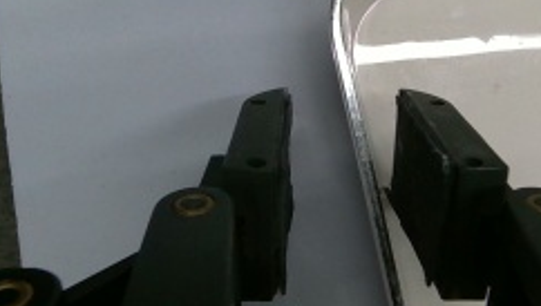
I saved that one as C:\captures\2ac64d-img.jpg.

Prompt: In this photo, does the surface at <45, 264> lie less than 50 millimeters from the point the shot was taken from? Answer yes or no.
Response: no

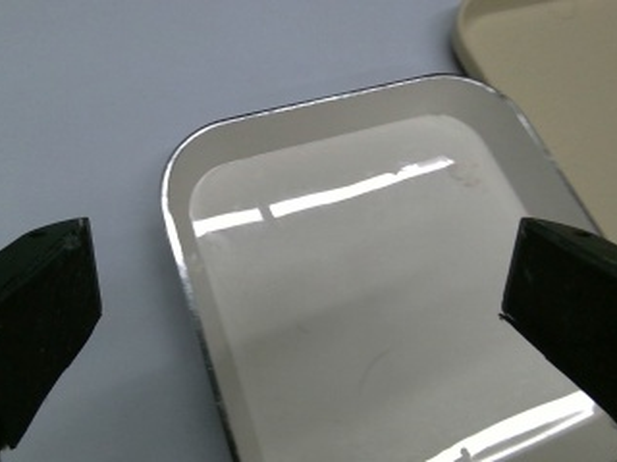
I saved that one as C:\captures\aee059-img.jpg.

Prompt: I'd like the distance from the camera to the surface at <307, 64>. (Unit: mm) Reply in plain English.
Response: 198 millimeters from the camera.

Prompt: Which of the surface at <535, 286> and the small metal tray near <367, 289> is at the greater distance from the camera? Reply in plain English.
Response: The small metal tray near <367, 289> lies farther out.

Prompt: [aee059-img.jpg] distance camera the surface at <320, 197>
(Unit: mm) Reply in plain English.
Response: About 172 millimeters.

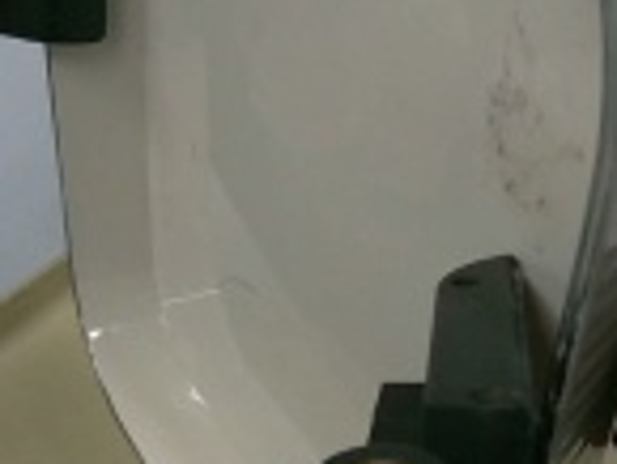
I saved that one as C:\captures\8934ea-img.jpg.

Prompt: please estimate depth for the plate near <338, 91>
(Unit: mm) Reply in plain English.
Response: Roughly 153 millimeters from the viewpoint.

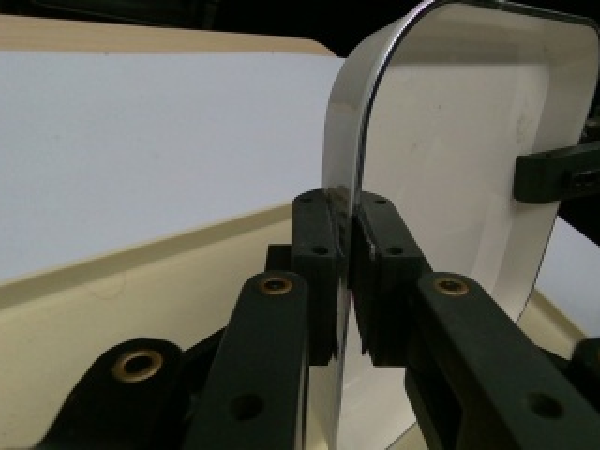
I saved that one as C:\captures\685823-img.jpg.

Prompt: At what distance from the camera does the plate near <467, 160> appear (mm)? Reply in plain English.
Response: About 173 millimeters.

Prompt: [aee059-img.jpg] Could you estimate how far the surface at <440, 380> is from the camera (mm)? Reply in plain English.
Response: About 152 millimeters from the camera.

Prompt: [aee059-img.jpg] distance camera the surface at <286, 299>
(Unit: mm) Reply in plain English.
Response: The depth is 154 millimeters.

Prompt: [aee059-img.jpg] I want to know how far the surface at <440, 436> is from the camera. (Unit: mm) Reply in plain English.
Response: Around 145 millimeters.

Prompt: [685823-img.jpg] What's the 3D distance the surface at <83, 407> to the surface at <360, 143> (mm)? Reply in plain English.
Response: 74 millimeters

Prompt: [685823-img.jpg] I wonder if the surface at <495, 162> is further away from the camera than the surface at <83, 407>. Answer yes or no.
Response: yes

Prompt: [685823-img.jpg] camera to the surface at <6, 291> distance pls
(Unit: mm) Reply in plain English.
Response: It's about 186 millimeters away.

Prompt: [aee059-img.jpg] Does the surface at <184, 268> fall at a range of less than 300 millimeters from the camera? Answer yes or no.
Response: yes

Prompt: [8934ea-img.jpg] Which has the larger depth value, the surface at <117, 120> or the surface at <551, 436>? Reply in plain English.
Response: the surface at <117, 120>

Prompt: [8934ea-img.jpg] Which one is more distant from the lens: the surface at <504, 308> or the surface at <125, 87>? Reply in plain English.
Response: Probably the surface at <125, 87>.

